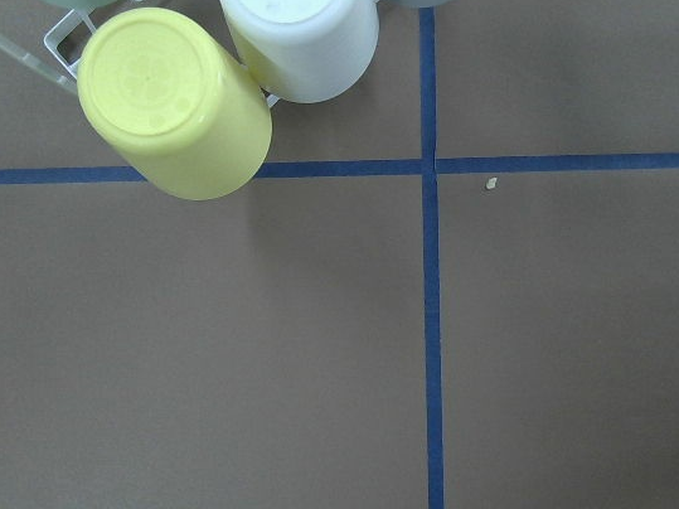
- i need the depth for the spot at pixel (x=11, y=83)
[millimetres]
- 385 millimetres.
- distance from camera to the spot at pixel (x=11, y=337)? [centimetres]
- 38.0 centimetres.
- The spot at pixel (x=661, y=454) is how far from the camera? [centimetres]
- 36.6 centimetres.
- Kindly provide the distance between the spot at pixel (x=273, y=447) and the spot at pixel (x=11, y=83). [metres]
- 0.292 metres.
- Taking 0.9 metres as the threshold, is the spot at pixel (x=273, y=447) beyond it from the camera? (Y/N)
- N.
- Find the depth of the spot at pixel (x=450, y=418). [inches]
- 14.6 inches.
